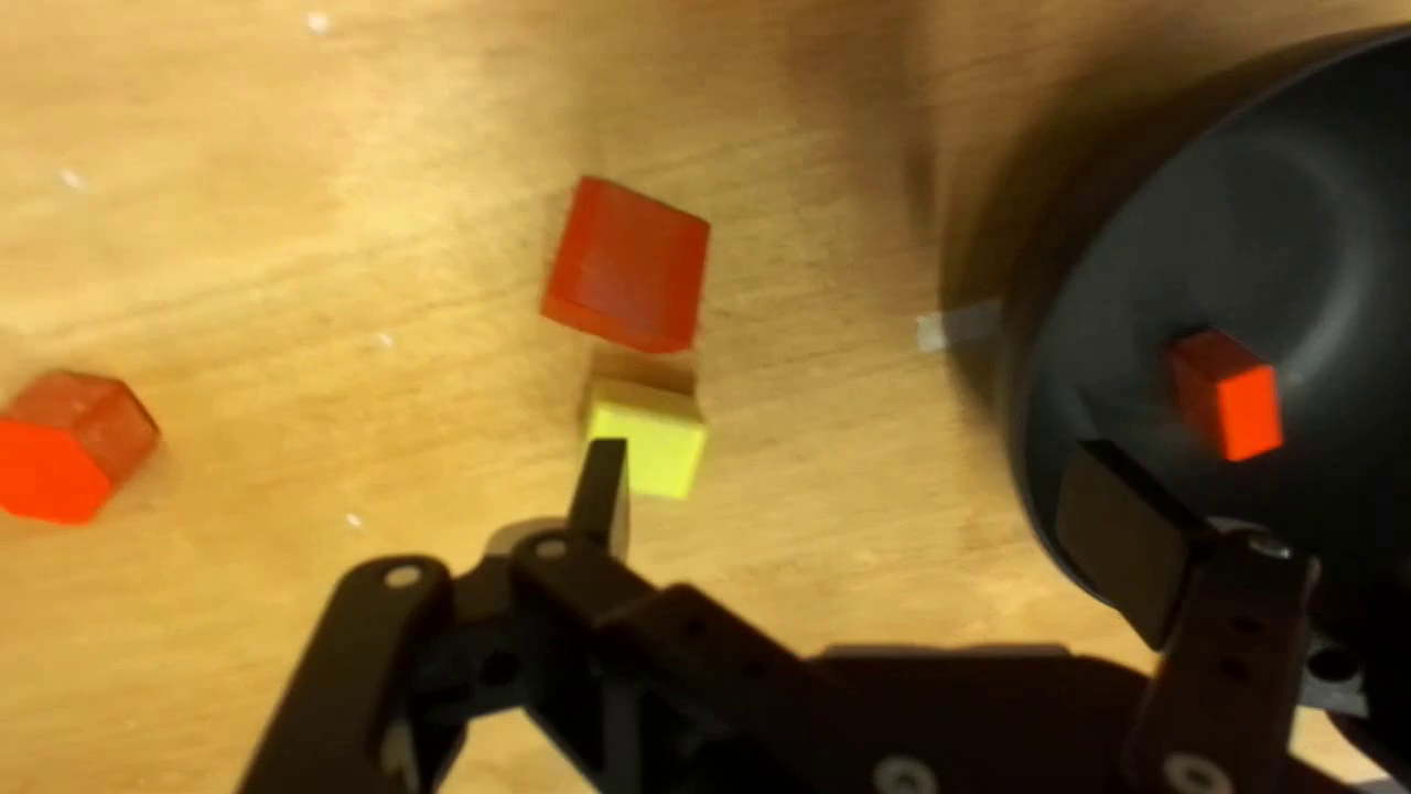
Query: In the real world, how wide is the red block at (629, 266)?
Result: 4.0cm
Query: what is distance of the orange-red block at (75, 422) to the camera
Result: 23.2cm
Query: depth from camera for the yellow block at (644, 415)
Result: 24.1cm
